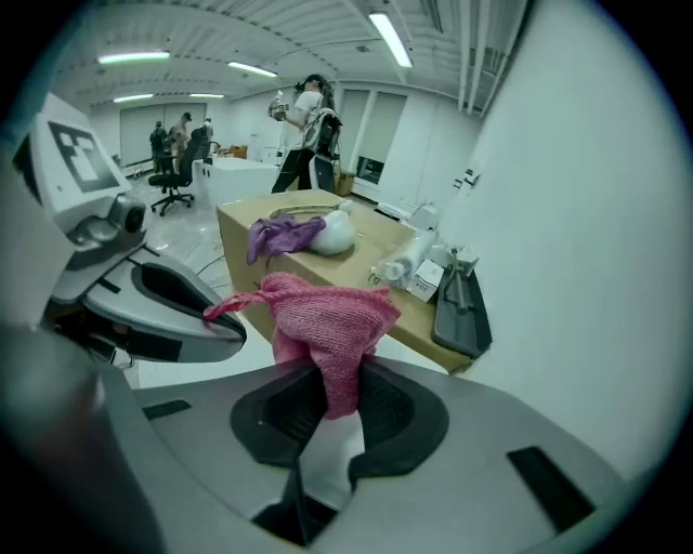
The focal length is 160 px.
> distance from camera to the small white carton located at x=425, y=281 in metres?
As far as I can tell, the small white carton located at x=425, y=281 is 0.33 m from the camera.
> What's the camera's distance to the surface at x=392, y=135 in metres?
The camera sees the surface at x=392, y=135 at a depth of 2.81 m.
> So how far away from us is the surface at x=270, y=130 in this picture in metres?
The surface at x=270, y=130 sits 3.45 m from the camera.
